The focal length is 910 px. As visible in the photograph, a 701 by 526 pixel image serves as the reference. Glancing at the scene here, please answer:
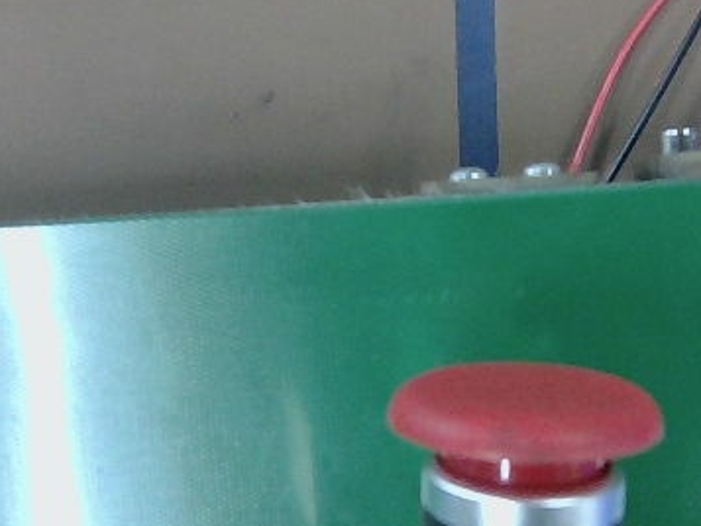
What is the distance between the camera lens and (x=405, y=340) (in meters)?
0.177

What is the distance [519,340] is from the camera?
17.5 centimetres

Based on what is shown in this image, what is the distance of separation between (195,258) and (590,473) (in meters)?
0.087

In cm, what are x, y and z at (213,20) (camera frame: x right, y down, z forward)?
(-3.6, -6.4, 25.1)

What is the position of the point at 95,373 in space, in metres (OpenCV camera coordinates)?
(-0.050, 0.022, 0.185)

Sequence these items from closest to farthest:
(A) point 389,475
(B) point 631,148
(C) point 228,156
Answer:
(A) point 389,475 → (B) point 631,148 → (C) point 228,156

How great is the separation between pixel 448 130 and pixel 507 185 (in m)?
0.072

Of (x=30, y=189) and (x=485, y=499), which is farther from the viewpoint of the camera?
(x=30, y=189)

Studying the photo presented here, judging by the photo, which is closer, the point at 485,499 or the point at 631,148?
the point at 485,499

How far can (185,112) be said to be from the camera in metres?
0.253

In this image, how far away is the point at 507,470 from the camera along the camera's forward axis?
0.133 meters

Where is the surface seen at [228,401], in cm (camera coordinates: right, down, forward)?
(-2.4, 2.7, 18.2)

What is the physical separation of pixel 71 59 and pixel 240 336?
0.114 meters

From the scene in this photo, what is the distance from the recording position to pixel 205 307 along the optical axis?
7.14 inches

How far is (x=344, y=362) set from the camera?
179mm

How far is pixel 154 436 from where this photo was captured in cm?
18.4

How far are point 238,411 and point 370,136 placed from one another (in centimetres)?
9.5

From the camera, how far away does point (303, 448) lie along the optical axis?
18.1 cm

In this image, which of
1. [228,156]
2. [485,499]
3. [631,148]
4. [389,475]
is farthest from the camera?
[228,156]

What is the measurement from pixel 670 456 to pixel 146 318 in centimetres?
10.6

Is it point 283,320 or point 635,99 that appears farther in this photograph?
point 635,99

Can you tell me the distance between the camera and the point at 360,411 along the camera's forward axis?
0.179 meters

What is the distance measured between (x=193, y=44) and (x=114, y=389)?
10.7cm
